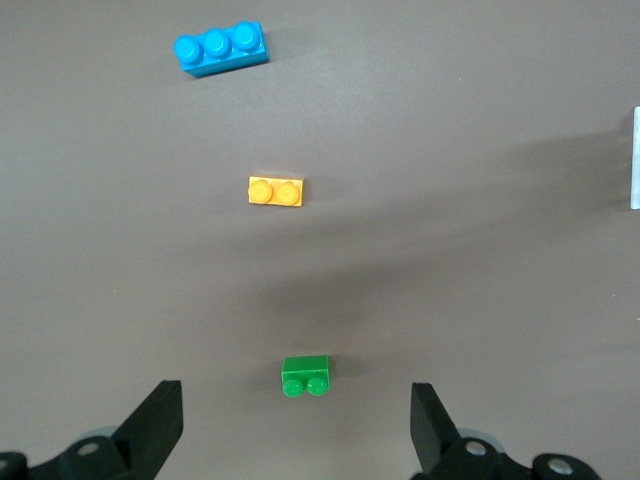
Is it true that the blue three-stud brick near 220,48 is anywhere but the right half of the image?
yes
To get the blue three-stud brick near 220,48 more centred, should the arm rotate the camera a bit right?
no
If you pan a magnifier upward starting at the photo's bottom edge, which of the green brick near 304,376 or the blue three-stud brick near 220,48 does it pass over first?
the green brick
